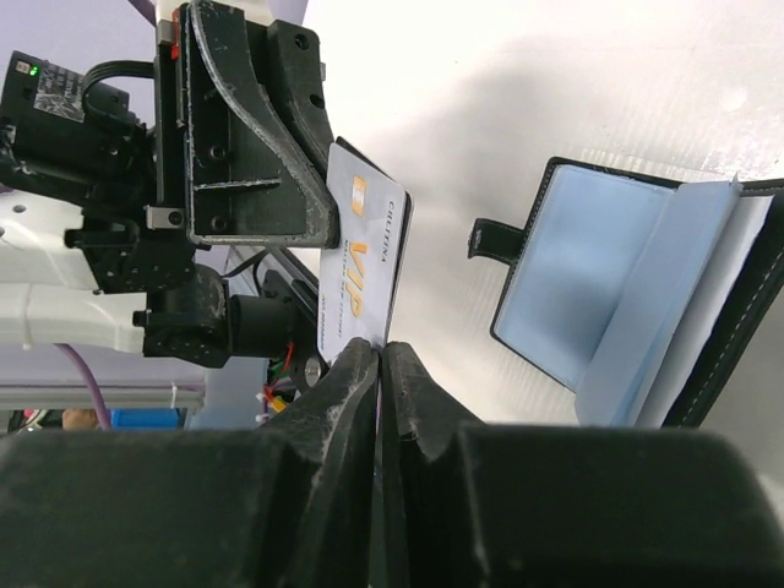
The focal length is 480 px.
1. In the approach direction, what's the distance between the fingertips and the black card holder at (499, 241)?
4.4 in
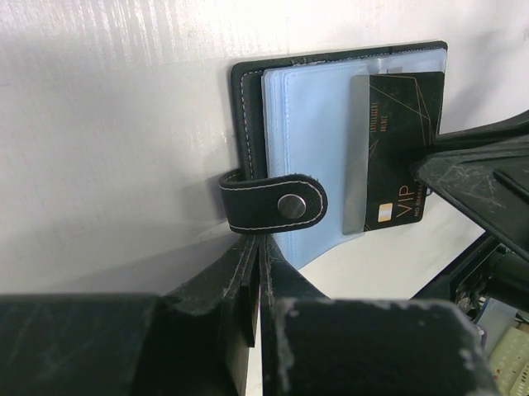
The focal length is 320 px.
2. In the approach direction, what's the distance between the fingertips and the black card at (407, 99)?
2.3 in
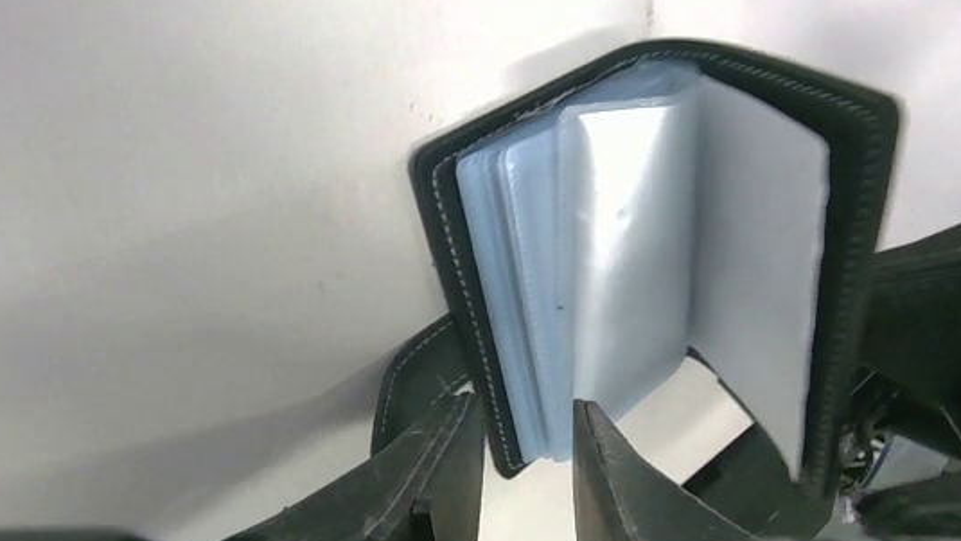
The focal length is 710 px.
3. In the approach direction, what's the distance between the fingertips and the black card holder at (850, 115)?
1.4 in
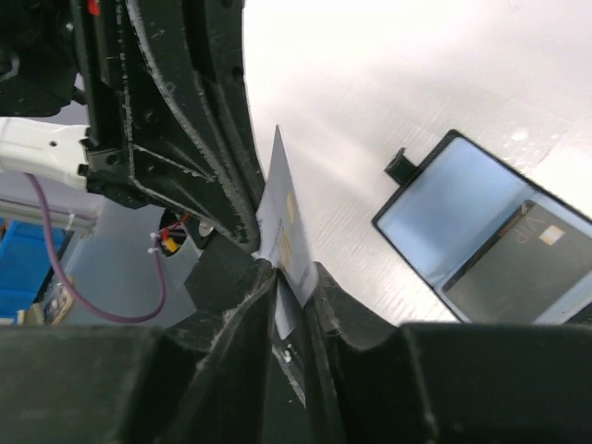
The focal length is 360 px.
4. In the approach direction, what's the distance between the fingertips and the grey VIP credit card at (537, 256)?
1.9 in
